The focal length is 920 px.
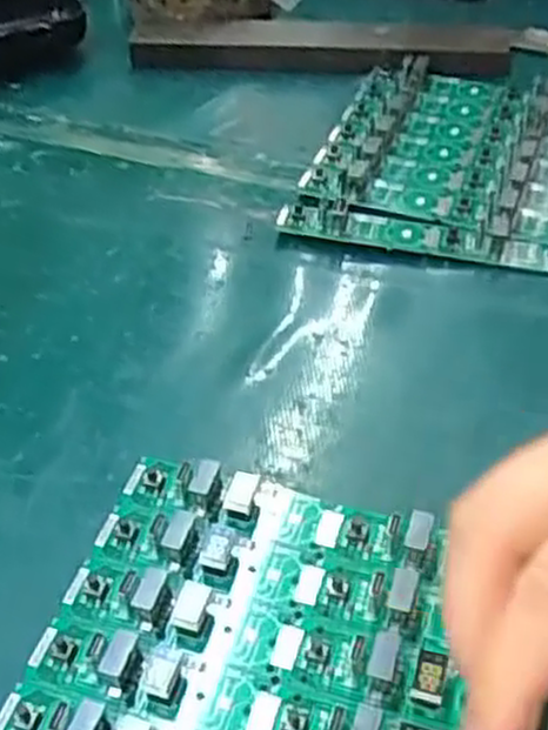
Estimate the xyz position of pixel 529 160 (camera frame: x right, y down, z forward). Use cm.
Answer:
(11.8, -9.4, 43.5)

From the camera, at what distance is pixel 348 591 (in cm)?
27.1

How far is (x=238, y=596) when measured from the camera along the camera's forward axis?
0.273 metres

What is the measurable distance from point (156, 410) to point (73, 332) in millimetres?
61

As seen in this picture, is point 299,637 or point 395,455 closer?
point 299,637

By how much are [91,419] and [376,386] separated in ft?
0.359

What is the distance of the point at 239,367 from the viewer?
363 mm

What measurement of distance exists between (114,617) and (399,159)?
0.903ft

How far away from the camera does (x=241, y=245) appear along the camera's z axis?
1.365 ft

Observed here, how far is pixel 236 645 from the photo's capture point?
0.857 feet

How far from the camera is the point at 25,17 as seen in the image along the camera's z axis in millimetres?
552

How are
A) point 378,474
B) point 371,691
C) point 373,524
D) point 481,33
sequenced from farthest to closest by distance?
1. point 481,33
2. point 378,474
3. point 373,524
4. point 371,691

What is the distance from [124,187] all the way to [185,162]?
0.035 meters

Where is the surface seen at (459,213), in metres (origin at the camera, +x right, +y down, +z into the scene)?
(0.083, -0.068, 0.421)

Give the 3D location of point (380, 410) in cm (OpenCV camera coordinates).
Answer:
(4.0, 1.8, 34.6)

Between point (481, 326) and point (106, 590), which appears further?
point (481, 326)

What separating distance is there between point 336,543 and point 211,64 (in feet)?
1.096

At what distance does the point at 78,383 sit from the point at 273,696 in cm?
15.7

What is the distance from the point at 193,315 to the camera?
38.5 centimetres

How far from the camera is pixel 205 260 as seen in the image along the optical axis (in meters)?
0.409

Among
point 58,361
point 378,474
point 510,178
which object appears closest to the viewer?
point 378,474

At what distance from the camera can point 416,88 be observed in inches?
19.51

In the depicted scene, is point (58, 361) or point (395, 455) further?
point (58, 361)
